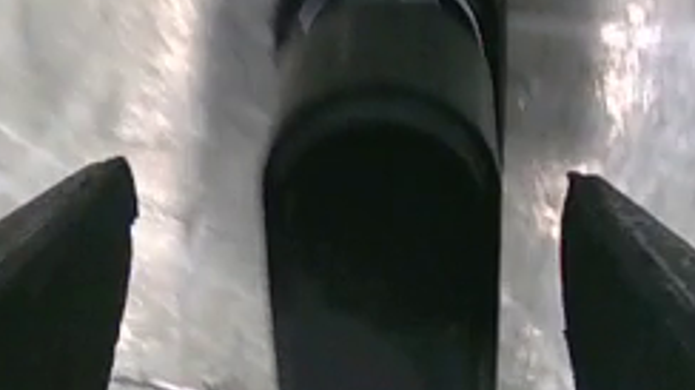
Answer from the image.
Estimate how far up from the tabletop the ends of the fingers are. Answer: I'd estimate 3.7 centimeters.
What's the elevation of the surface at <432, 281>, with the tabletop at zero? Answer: Its height is 5.7 centimeters.
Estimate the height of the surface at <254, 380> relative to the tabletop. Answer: It's 0.0 centimeters up.
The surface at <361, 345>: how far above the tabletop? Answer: Its height is 5.6 centimeters.
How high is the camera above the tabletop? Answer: It's 17.5 centimeters up.
